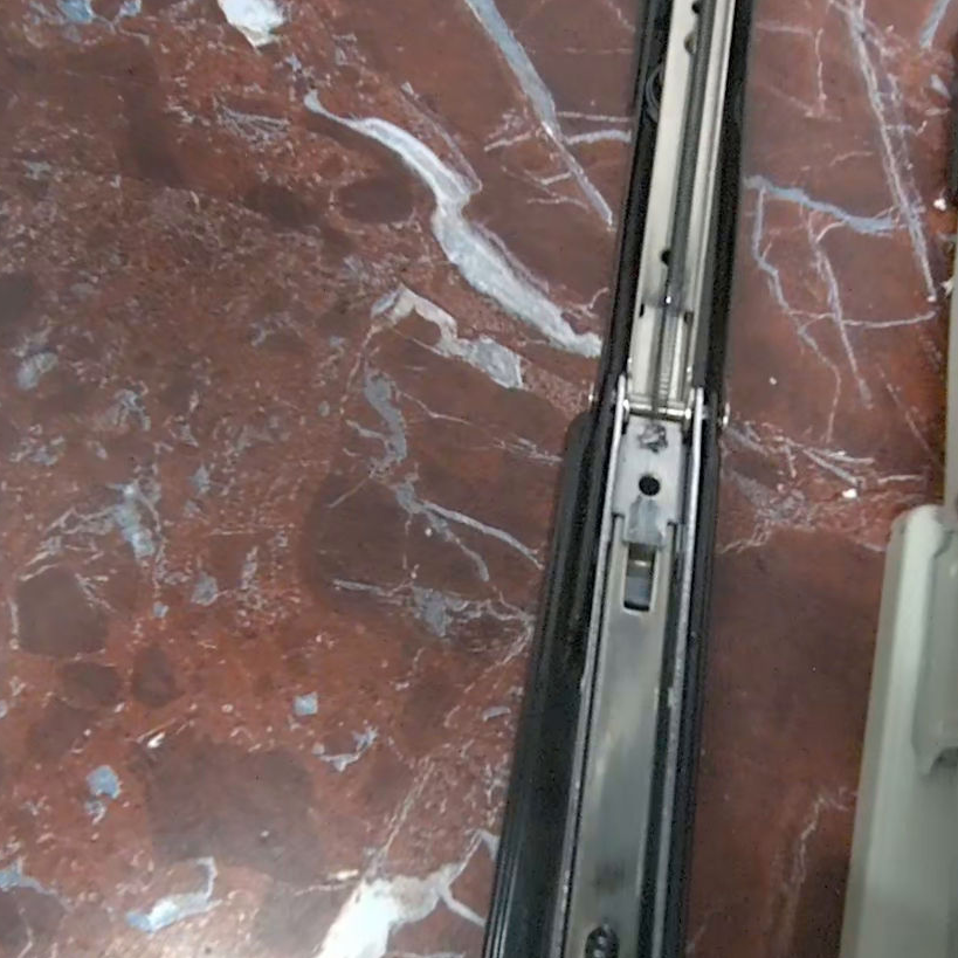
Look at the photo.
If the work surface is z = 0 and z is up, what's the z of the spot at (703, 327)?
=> Its height is 1.0in.
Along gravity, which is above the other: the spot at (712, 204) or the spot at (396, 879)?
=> The spot at (712, 204) is higher.
